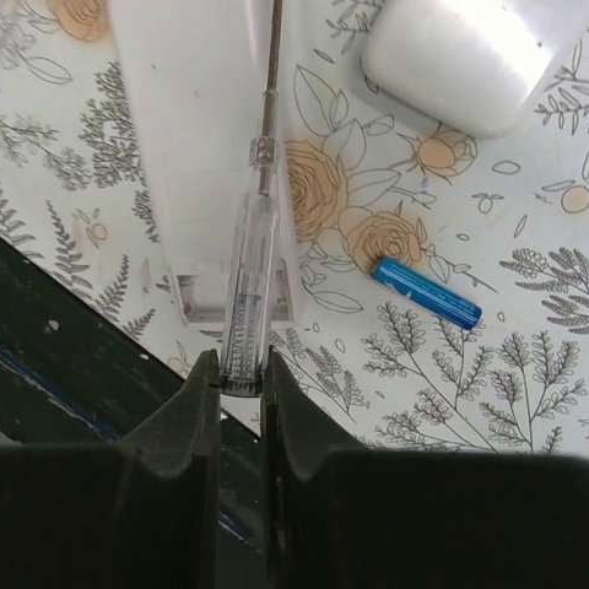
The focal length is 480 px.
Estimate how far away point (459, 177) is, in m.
0.169
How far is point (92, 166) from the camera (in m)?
0.205
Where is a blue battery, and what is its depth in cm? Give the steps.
Pixel: (405, 281)
Opposite edges: (377, 266), (479, 322)
Apparent span = √((479 - 377)² + (322 - 266)²) = 116 px
Physical span ≈ 4.3 cm
Depth = focal length × physical span / apparent span = 480 × 4.3 / 116 = 17.8 cm
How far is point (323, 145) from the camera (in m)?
0.177
